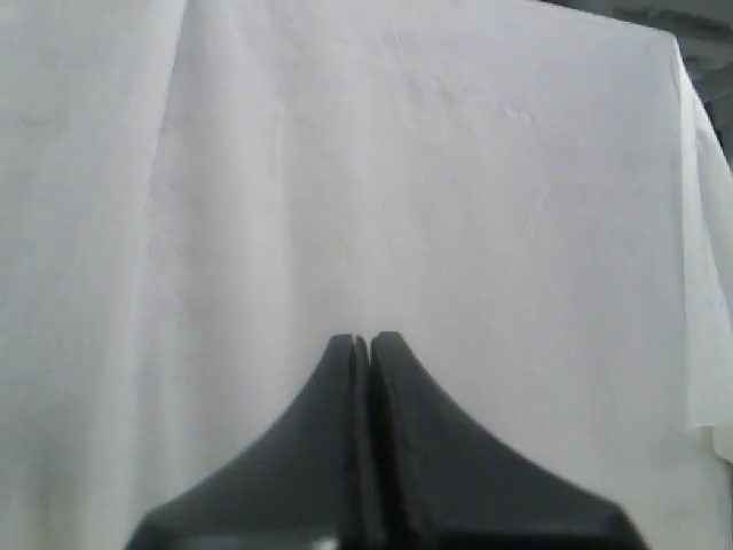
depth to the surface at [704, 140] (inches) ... 37.5
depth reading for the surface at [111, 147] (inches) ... 24.5
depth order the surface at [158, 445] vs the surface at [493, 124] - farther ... surface at [493, 124]
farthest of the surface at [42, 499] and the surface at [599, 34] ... surface at [599, 34]
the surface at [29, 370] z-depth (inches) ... 22.4
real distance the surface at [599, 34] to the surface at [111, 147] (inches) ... 29.6
